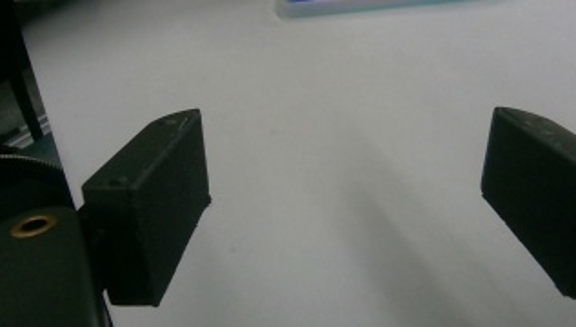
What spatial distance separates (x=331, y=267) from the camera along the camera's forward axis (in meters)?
0.159

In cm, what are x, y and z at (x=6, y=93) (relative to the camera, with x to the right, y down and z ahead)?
(-88.4, -22.3, 129.5)

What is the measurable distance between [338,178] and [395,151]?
0.093 feet

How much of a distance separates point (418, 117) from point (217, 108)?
10.8 centimetres

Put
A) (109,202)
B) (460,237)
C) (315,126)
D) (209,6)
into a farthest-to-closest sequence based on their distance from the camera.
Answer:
(209,6), (315,126), (460,237), (109,202)

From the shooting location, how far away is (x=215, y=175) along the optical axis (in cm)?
19.7

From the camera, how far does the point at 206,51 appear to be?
24.5 cm

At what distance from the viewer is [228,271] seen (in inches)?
6.69

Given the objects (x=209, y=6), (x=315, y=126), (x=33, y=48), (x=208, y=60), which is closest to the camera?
(x=315, y=126)

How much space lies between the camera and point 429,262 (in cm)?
14.9

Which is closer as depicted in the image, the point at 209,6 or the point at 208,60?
the point at 208,60

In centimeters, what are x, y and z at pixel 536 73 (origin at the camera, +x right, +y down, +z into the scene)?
(11.8, -4.3, 17.7)

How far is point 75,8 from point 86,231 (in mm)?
301

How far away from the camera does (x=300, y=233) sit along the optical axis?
0.556ft

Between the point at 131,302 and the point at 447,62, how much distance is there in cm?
17.8

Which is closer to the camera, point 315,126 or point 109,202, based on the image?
point 109,202

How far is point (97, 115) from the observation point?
0.788ft

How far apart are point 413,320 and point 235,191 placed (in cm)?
9.5

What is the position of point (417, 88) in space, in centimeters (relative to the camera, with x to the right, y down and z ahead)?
(6.4, -3.8, 19.1)

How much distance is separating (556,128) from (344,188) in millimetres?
99

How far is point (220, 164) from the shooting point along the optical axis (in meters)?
0.199

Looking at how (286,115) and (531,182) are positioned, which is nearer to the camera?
(531,182)

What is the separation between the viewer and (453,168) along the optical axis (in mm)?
165
